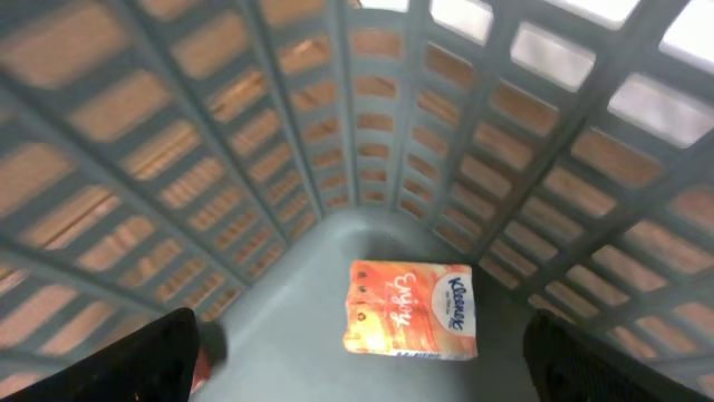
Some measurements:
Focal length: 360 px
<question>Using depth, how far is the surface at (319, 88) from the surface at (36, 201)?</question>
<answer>10.9 centimetres.</answer>
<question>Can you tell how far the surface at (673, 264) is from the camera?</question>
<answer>13.5 centimetres.</answer>
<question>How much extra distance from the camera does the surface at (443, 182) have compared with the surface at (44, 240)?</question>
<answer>8.6 centimetres.</answer>
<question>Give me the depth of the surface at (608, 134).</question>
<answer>11.8 centimetres.</answer>
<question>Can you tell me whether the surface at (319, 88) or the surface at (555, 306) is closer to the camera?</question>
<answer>The surface at (319, 88).</answer>
